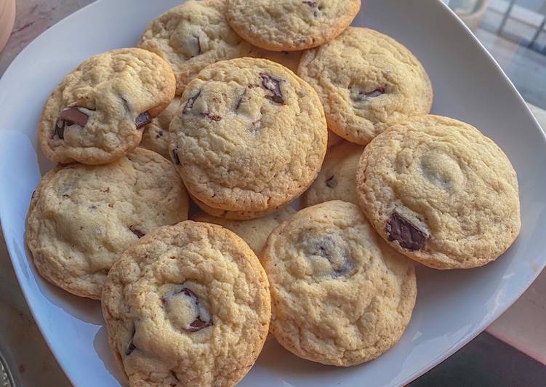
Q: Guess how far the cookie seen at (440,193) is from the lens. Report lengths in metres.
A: 0.352 m.
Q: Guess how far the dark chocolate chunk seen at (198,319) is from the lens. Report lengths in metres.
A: 0.327 m.
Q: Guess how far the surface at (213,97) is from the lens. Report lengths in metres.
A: 0.360 m.
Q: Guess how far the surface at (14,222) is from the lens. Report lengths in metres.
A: 0.366 m.
